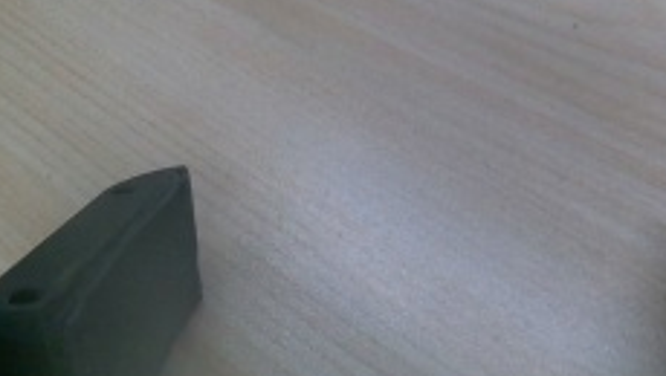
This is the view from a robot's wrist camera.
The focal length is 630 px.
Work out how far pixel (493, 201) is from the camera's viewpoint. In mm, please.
I'd say 109 mm.
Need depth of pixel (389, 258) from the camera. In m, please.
Depth: 0.106 m.
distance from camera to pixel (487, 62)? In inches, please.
Close to 4.8 in.
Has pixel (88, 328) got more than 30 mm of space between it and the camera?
Yep
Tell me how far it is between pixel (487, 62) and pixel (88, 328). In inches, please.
About 3.4 in apart.
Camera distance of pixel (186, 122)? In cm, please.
12.2 cm, roughly.
